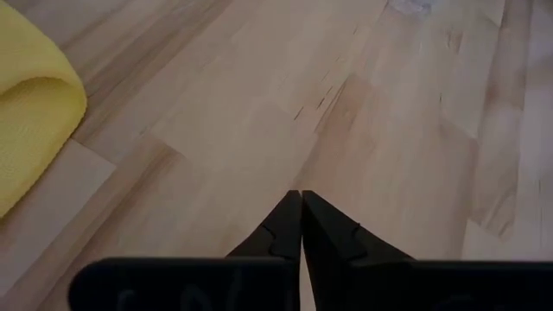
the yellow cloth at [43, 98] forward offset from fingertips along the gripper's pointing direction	48mm
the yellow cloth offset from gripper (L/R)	132mm left
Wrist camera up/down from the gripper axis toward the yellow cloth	up
